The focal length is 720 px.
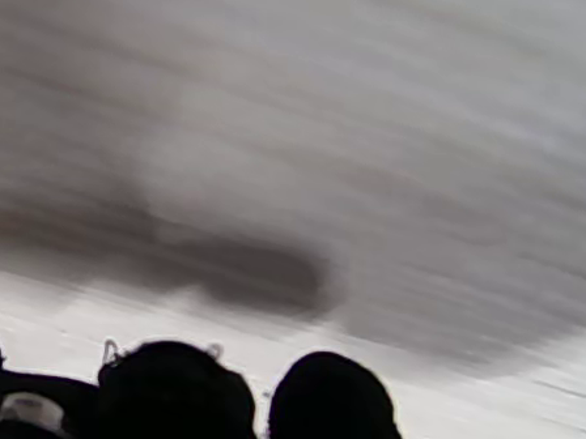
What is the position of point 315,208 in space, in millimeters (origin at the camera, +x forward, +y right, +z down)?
(88, 2, -1)

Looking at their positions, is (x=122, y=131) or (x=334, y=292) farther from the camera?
(x=334, y=292)

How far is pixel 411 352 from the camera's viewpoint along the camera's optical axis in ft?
0.424

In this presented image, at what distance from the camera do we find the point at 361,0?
0.058 m

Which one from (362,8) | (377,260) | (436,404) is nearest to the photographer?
(362,8)

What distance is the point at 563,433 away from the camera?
0.527 ft

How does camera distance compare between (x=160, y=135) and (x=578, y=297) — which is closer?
(x=160, y=135)

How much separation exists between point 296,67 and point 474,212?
29mm

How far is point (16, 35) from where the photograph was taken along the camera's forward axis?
0.064 metres

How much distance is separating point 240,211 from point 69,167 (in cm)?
2.2

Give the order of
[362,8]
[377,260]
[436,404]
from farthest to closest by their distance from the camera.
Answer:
[436,404], [377,260], [362,8]

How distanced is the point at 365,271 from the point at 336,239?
1.0cm

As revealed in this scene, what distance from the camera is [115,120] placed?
75 mm

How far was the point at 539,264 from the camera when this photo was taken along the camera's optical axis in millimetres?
93

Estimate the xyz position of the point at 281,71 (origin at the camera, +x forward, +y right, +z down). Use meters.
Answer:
(0.066, -0.001, -0.013)

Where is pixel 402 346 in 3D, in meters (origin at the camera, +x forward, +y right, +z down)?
(0.127, 0.017, 0.021)

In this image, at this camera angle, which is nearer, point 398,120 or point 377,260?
point 398,120

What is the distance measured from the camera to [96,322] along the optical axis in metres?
0.143

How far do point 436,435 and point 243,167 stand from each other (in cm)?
12.2

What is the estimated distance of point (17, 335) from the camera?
0.163 meters

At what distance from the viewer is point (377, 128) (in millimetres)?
73

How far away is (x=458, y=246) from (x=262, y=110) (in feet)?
0.106
